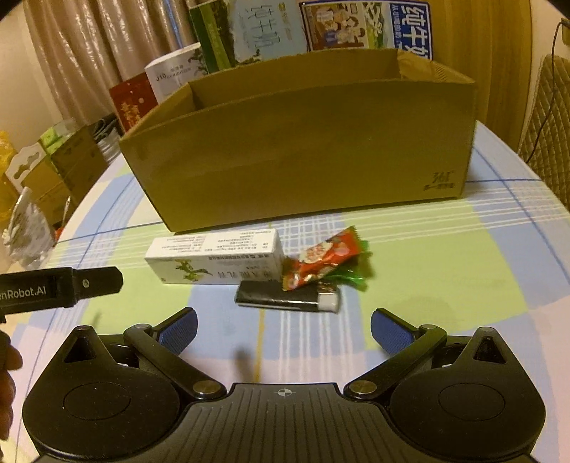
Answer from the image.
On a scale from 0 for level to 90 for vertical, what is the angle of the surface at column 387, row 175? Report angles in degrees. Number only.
88
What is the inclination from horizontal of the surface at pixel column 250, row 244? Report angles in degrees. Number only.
1
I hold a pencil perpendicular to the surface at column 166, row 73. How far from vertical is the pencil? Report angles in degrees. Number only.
90
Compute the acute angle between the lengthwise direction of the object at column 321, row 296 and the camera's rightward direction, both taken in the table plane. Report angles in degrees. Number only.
11
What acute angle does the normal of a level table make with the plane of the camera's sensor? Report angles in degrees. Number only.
44
